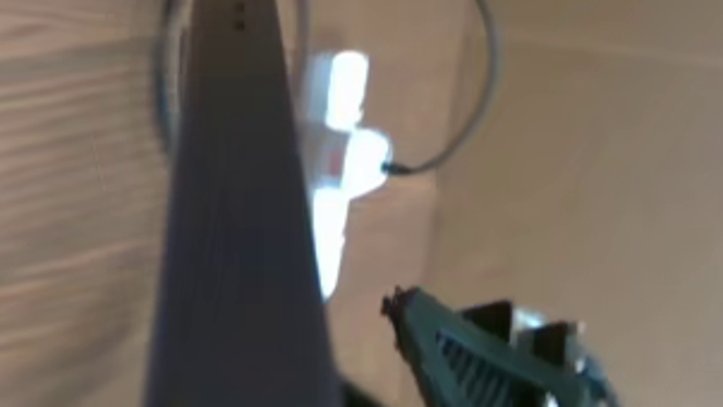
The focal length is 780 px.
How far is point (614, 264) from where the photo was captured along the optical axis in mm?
943

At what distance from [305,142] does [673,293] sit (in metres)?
0.52

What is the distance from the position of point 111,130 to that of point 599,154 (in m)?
0.67

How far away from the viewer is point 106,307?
0.43 metres

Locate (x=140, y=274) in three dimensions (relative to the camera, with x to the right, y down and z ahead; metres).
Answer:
(-0.134, 0.042, 0.457)

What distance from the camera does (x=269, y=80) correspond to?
114mm

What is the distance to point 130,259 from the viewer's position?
1.464 ft

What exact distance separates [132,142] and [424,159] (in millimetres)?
540

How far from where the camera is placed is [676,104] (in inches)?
35.41

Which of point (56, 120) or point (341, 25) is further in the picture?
point (341, 25)

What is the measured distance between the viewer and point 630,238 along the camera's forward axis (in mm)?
933

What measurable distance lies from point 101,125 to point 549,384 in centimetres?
24.9

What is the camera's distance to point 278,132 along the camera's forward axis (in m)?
0.10

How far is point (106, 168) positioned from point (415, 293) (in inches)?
8.15

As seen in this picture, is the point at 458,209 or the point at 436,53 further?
the point at 458,209

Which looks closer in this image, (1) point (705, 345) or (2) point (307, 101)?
(2) point (307, 101)

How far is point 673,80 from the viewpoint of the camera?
89.8 centimetres

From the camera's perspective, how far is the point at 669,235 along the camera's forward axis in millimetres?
918

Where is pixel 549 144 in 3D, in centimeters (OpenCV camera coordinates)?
(21.5, -7.0, 95.2)

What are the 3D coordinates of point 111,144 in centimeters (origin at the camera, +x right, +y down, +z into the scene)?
(-13.5, -3.2, 40.6)

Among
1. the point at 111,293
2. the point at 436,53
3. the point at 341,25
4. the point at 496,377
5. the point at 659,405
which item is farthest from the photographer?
the point at 659,405

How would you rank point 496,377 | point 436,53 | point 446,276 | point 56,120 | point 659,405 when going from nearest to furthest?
point 496,377, point 56,120, point 436,53, point 659,405, point 446,276

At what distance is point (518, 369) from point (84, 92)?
24.1cm
